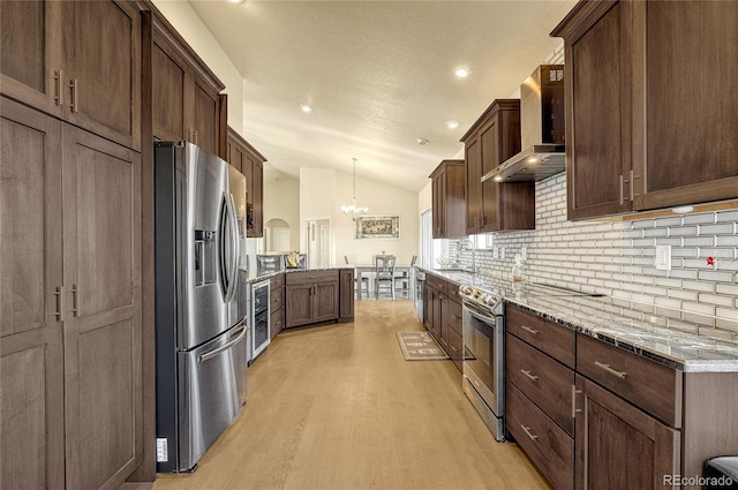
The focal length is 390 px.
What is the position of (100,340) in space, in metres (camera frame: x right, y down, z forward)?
(-1.21, 0.43, 1.77)

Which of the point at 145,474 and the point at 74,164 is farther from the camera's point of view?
the point at 145,474

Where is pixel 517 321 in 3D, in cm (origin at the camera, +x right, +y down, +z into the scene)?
(88, 45, 233)

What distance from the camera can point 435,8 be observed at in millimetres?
2844

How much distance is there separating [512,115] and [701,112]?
2.10 m

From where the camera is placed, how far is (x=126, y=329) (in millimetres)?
1960

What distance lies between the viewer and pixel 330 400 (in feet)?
10.6

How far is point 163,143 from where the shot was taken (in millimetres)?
2178

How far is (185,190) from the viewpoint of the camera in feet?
7.22

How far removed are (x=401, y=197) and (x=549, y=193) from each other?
7.99 m

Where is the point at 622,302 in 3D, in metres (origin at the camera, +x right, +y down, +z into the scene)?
(1.43, 0.33, 2.23)

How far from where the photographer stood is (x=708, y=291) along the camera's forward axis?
5.51ft

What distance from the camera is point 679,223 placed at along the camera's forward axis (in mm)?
1828

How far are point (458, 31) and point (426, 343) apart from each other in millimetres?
3538

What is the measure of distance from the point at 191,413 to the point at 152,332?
518 mm

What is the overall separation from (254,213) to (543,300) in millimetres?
3544

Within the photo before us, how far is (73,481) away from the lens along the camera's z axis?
63.0 inches

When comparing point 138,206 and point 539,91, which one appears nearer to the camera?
point 138,206

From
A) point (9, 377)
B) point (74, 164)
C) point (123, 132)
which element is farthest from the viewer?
point (123, 132)

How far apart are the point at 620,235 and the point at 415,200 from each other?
891 centimetres

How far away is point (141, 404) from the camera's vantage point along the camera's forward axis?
2.08 meters

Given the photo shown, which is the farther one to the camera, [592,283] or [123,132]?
[592,283]

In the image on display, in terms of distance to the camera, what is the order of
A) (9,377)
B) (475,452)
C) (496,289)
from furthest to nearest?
(496,289) > (475,452) > (9,377)
